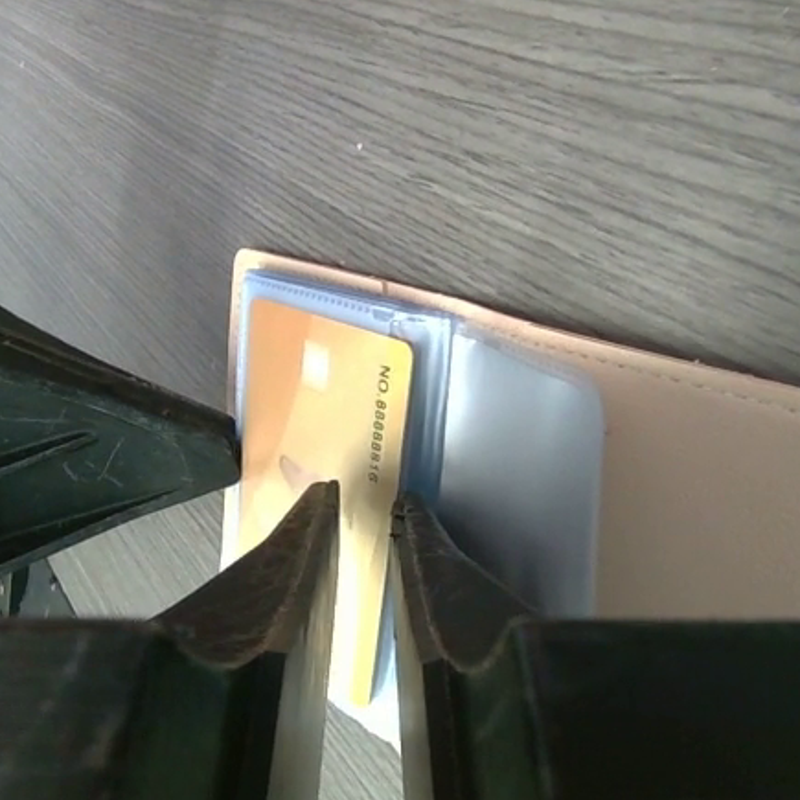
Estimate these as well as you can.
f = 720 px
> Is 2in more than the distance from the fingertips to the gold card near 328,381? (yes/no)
Yes
